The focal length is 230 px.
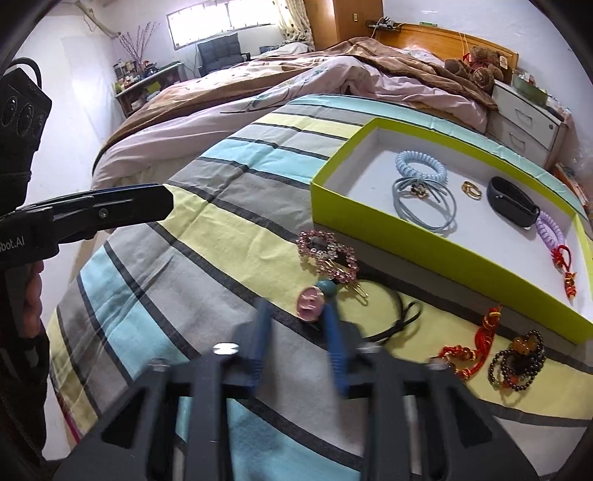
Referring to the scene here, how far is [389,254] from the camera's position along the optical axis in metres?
0.142

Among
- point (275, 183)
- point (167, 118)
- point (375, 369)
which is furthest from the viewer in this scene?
point (167, 118)

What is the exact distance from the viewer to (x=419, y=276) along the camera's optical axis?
129 millimetres

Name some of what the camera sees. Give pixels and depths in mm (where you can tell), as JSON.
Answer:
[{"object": "lime-green tray", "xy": [426, 246], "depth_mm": 116}, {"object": "dark bead bracelet", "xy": [517, 361]}, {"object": "blue coil band", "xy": [421, 163]}, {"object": "black band", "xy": [513, 202]}, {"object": "pink disc charm", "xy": [310, 305], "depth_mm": 113}, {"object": "pink rhinestone clip", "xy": [328, 255], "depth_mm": 138}]

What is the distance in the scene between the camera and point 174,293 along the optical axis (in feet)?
0.471

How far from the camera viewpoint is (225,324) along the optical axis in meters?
0.127

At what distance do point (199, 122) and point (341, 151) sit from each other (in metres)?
0.496

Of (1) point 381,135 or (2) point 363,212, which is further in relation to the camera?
(1) point 381,135

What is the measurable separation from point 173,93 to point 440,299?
135.3cm

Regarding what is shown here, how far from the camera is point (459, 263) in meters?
0.108

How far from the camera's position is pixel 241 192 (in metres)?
0.199

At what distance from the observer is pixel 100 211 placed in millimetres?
75

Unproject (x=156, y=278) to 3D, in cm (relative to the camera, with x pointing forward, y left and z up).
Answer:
(15.3, 10.7, -2.4)

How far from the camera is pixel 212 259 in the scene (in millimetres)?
157

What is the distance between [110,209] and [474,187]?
0.922 feet

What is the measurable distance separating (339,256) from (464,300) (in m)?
0.089

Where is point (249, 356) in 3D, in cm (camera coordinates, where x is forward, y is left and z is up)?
(7.4, 1.6, -3.9)

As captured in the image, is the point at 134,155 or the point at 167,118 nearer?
the point at 134,155
